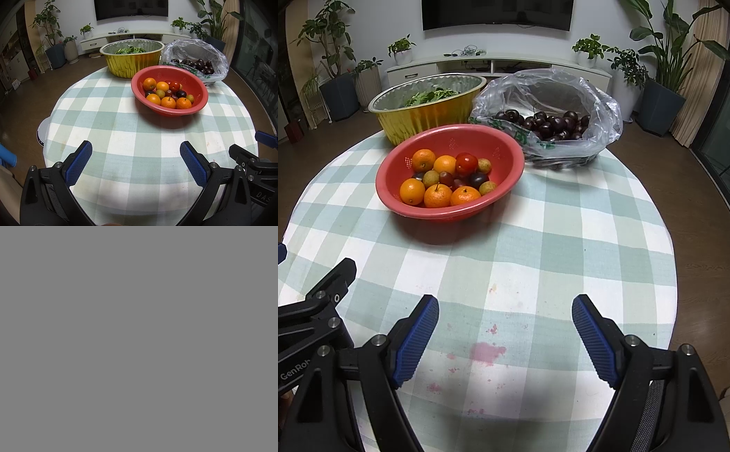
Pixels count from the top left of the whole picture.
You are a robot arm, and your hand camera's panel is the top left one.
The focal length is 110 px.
| closest to lens, the round checked table at (121,125) or the gold foil basin at (132,64) | the round checked table |
| the red bowl at (200,88) distance from viewpoint | 243 mm |
| the red tomato at (174,86) depth | 269 mm |
| the surface at (65,134) z distance from camera | 222 mm |
| the surface at (164,54) distance from lens | 323 mm |
| the surface at (138,174) distance from viewpoint | 168 mm |
| viewer distance to the surface at (168,31) | 1663 mm |
